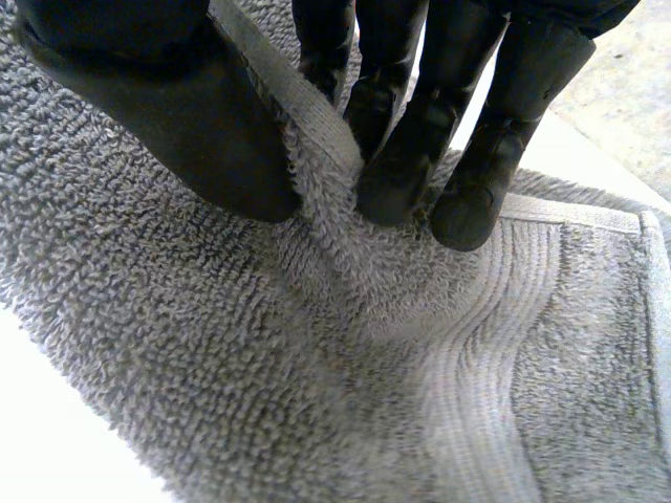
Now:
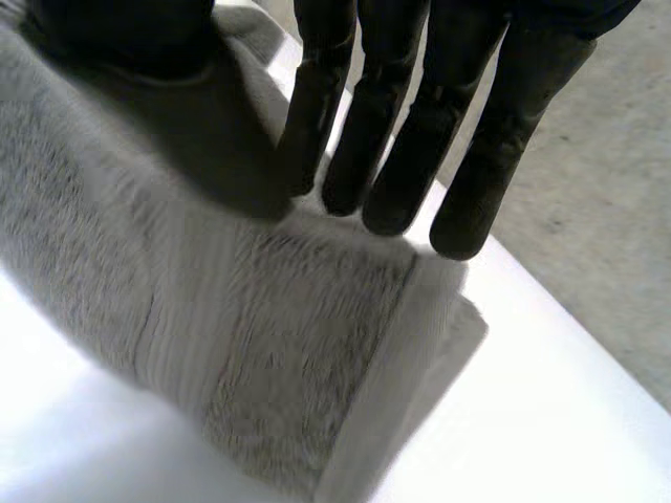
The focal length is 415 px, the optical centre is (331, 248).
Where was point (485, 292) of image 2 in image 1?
out of view
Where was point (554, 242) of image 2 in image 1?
out of view
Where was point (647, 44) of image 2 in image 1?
out of view
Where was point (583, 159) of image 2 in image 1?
out of view
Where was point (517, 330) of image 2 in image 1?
out of view
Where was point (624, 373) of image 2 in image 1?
out of view
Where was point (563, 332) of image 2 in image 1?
out of view
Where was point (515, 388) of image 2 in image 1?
out of view
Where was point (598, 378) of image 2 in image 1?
out of view
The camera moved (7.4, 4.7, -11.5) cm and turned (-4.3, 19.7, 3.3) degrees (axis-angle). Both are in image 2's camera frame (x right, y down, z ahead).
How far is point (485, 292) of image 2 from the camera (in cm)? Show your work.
In image 1: out of view, so can't triangulate
Estimated depth ≈ 50.4 cm
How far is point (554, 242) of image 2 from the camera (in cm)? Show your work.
In image 1: out of view, so can't triangulate
Estimated depth ≈ 59.4 cm
